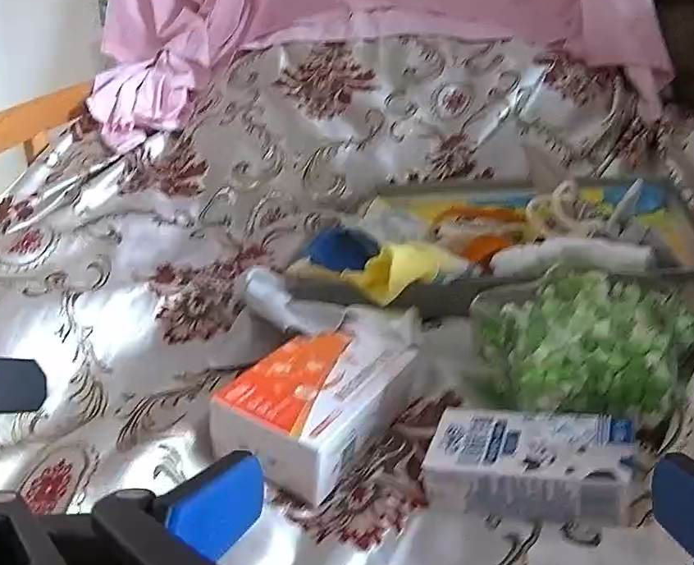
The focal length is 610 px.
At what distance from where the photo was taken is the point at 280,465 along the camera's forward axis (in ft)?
1.068

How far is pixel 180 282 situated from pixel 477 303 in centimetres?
26.2

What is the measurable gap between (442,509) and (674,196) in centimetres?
45.4

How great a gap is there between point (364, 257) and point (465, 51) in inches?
17.80

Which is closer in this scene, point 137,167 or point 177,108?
point 137,167

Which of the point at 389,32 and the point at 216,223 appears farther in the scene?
the point at 389,32

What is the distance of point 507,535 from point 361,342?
16.5cm

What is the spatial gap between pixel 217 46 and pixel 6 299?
82.8cm

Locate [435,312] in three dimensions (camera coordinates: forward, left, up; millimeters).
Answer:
(472, -69, -23)

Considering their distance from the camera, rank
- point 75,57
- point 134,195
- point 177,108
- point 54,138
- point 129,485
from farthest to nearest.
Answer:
1. point 75,57
2. point 177,108
3. point 54,138
4. point 134,195
5. point 129,485

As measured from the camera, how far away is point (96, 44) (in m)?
1.318

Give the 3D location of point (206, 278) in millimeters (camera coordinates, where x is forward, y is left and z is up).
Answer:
(532, 125, 4)

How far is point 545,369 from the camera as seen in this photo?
0.339 meters

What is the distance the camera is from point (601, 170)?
70.2 centimetres

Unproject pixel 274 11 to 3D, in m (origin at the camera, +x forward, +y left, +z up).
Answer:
(1.122, 0.160, 0.534)

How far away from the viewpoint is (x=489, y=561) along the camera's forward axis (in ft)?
0.903

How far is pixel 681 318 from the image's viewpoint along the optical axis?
0.350m

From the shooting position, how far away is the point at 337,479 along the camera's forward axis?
0.337 metres

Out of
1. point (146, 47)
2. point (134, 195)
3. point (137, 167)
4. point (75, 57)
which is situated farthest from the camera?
point (75, 57)

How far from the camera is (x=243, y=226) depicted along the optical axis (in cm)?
70.6

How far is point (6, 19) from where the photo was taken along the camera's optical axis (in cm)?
132.8

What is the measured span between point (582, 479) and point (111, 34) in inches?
51.24

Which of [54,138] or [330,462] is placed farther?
[54,138]
